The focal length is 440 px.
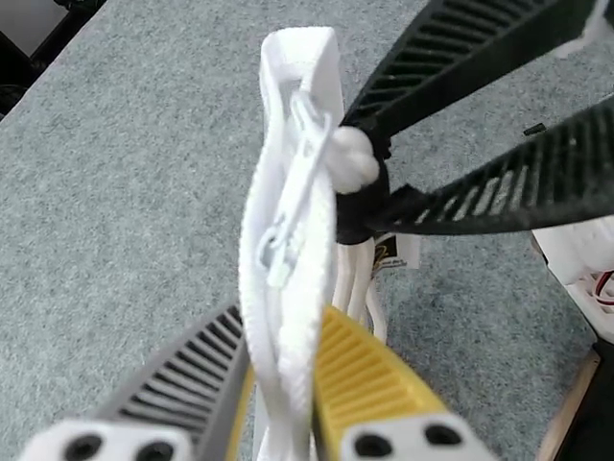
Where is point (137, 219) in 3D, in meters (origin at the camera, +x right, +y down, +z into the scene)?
(-0.122, -0.006, 0.333)

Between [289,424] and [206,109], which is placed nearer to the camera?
[289,424]

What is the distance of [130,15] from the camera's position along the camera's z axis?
39.3 cm

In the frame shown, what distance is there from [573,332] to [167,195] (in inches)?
11.09

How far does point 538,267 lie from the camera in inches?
10.24

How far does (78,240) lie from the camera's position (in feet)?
1.11

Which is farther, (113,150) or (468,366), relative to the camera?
(113,150)

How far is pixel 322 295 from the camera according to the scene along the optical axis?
100 millimetres

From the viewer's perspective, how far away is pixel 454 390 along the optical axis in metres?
0.25

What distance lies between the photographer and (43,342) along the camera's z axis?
0.32 metres

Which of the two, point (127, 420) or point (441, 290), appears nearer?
point (127, 420)

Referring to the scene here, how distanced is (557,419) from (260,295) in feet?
0.66

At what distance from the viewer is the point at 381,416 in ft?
0.28

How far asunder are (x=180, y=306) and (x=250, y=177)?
10.5 cm

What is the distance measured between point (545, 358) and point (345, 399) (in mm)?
205

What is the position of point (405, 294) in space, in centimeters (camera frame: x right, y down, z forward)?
(6.8, 4.2, 27.4)

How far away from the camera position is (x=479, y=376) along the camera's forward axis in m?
0.25
